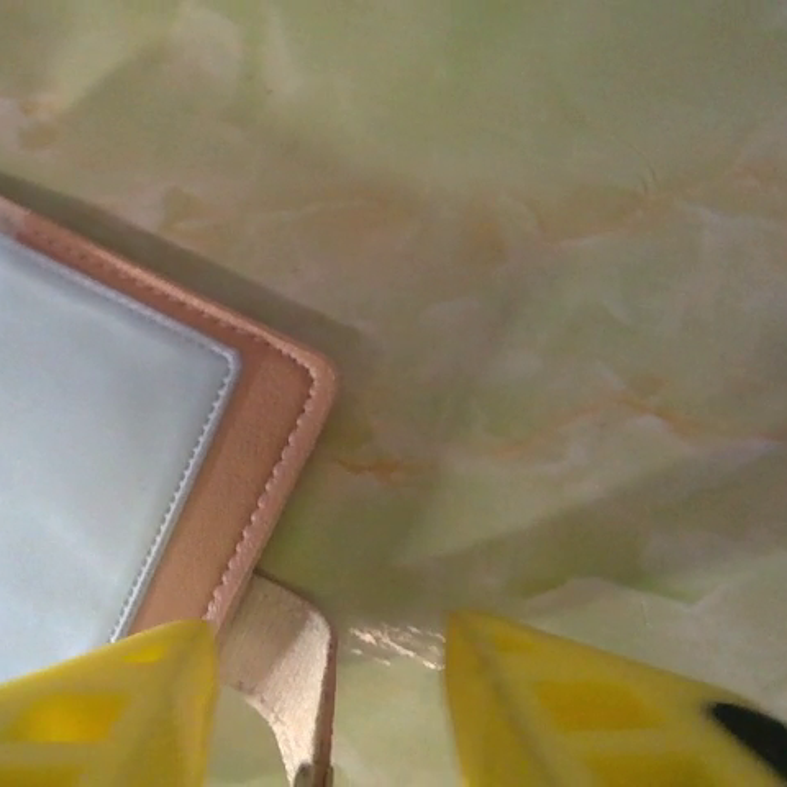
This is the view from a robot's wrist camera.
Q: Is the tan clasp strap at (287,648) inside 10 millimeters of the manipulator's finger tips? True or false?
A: false
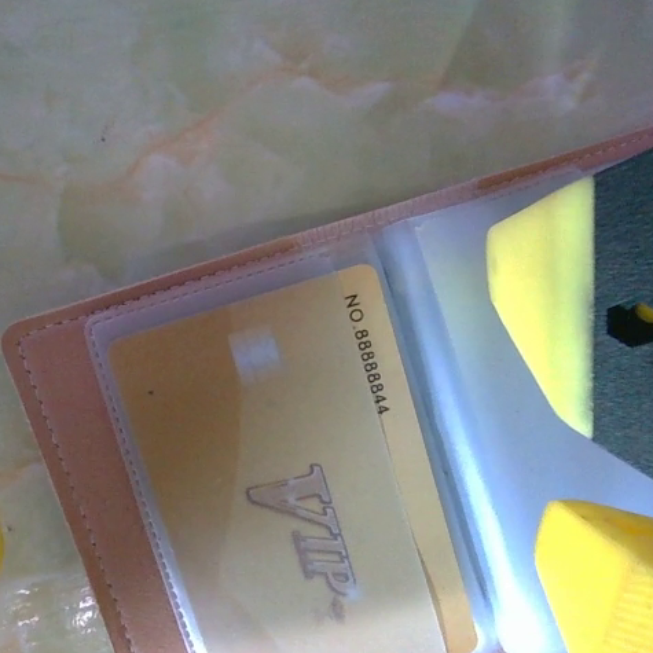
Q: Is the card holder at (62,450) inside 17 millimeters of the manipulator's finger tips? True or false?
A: false
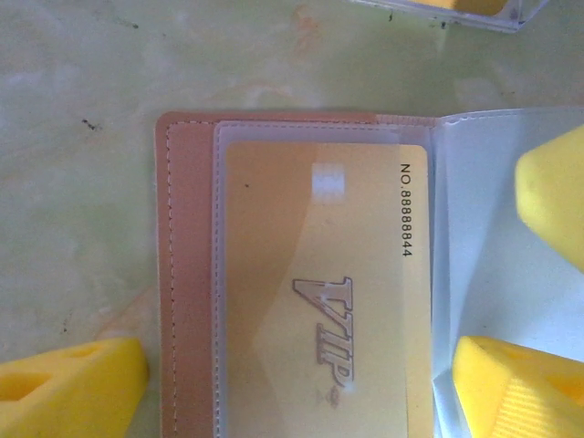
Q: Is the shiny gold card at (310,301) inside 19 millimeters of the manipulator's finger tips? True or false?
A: true
